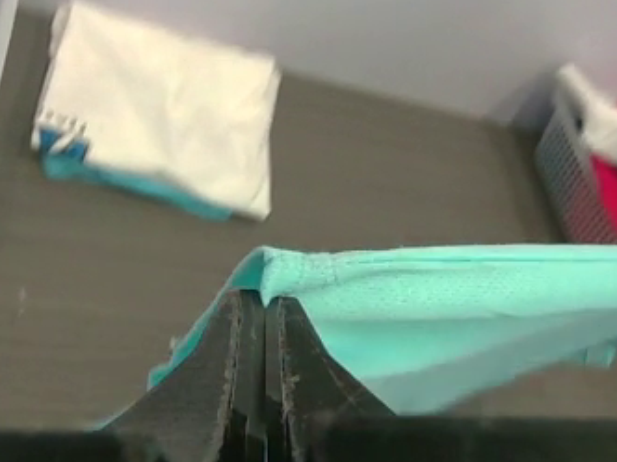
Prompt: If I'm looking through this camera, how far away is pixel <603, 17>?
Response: 92.0 centimeters or so.

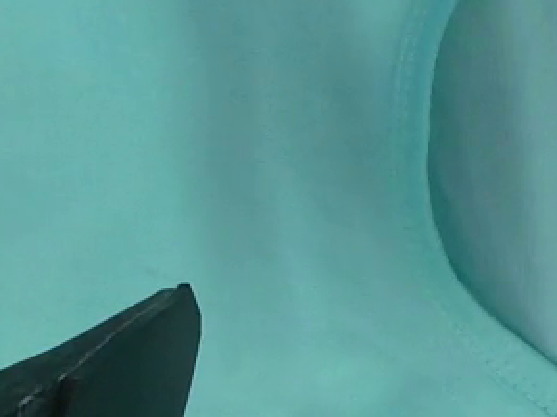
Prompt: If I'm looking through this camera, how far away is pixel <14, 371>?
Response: 10.6 centimeters or so.

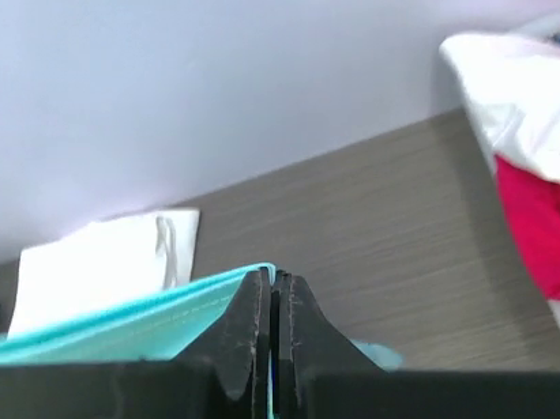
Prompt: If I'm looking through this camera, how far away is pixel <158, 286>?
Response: 65.3 centimeters or so.

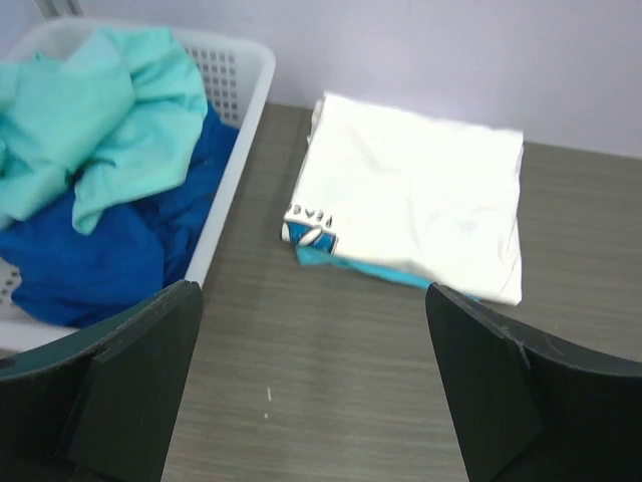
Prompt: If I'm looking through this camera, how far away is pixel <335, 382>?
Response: 35.2 centimeters or so.

